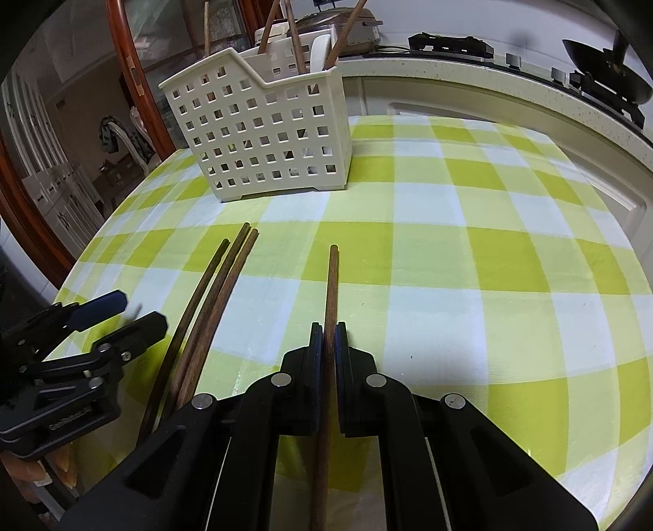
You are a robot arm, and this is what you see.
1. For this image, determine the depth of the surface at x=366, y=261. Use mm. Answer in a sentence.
The surface at x=366, y=261 appears at a camera distance of 164 mm.
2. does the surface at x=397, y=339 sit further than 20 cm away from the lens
no
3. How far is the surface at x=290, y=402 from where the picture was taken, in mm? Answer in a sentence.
In camera coordinates, the surface at x=290, y=402 has a depth of 71 mm.
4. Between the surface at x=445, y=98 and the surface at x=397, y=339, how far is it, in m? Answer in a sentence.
A string stretched from the surface at x=397, y=339 to the surface at x=445, y=98 would measure 0.476 m.
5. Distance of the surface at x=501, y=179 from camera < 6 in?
no
